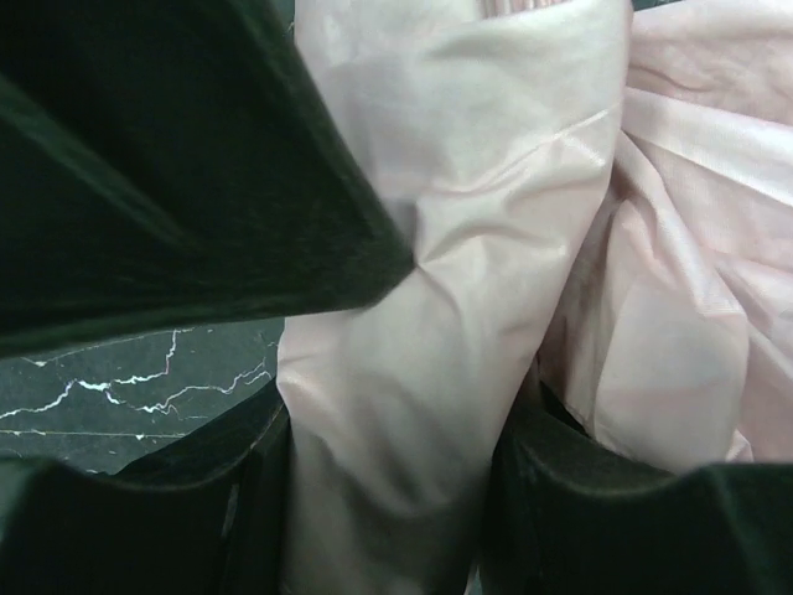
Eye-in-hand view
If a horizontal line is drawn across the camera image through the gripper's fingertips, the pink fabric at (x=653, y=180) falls above it.
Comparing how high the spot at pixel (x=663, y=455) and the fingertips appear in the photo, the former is lower.
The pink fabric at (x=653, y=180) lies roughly 8 centimetres from the fingertips.
